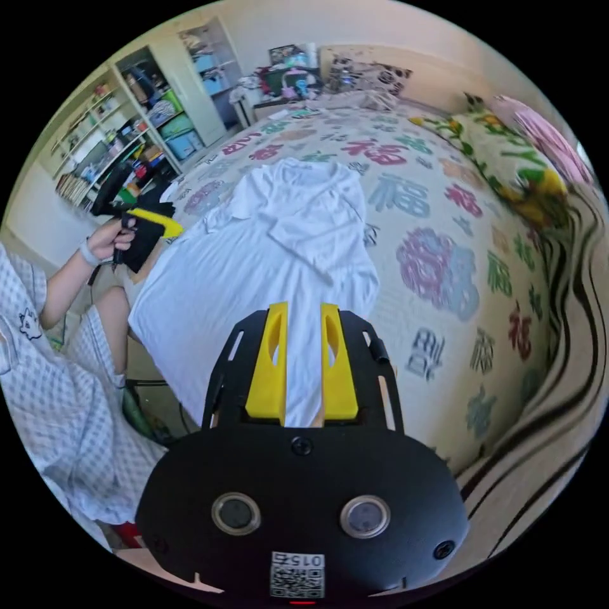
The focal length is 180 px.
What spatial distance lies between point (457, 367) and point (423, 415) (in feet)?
0.31

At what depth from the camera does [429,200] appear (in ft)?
1.03

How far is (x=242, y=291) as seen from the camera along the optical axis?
30.4 cm

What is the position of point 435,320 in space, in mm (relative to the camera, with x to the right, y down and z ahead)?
(204, 16, 239)

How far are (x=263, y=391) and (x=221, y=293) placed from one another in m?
0.29

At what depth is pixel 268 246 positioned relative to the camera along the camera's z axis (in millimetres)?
325

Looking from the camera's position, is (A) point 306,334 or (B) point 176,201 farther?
(B) point 176,201

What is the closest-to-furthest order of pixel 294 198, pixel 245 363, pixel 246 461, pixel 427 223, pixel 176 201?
1. pixel 246 461
2. pixel 245 363
3. pixel 427 223
4. pixel 294 198
5. pixel 176 201

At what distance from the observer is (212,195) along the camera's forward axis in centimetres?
43.8

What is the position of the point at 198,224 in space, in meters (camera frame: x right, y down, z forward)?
(-0.290, -0.227, 0.392)

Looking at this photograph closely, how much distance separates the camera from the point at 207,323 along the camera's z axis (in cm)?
29.8

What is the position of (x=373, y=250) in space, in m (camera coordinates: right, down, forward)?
(0.116, -0.105, 0.289)

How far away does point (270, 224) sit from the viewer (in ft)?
1.12

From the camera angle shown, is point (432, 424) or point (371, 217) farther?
point (371, 217)

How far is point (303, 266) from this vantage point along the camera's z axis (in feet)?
0.98

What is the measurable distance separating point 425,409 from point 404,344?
10.4cm

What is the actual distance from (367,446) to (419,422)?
9.53 inches

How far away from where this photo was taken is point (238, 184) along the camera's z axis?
1.348 ft

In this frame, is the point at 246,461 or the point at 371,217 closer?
the point at 246,461

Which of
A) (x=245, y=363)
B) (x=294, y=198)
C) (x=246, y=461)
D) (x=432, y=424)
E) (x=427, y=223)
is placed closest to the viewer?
(x=246, y=461)

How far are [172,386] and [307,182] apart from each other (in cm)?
54.5

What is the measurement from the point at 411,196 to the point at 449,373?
14.77 inches

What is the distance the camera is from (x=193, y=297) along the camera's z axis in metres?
0.32
